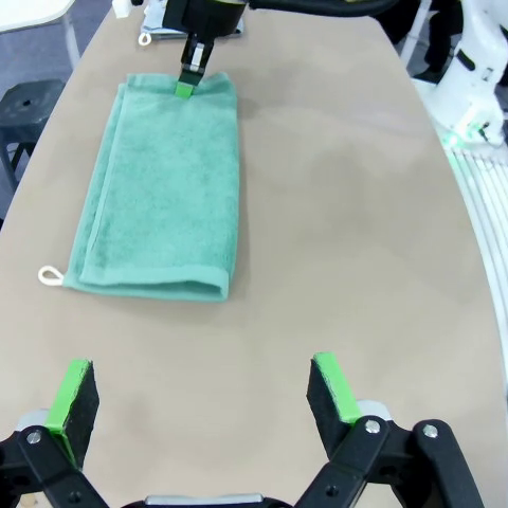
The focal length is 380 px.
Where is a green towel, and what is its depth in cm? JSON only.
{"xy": [157, 233], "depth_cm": 40.6}
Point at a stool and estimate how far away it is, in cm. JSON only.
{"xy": [23, 111], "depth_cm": 121.5}
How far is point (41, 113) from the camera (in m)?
1.202
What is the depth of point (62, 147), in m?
0.479
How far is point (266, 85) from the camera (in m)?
0.543
